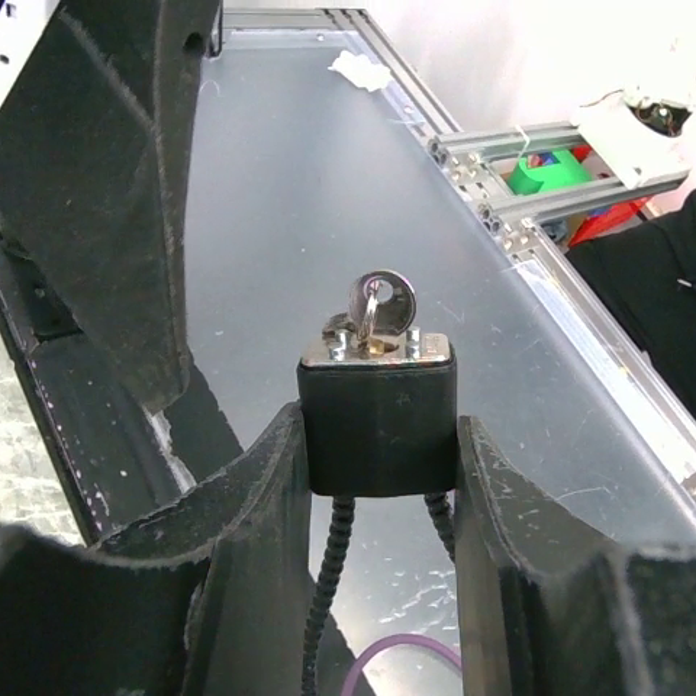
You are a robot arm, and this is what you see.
<question>Give your best guess for how wide the small black-cased padlock is.
[A] 1.6 cm
[B] 3.1 cm</question>
<answer>B</answer>
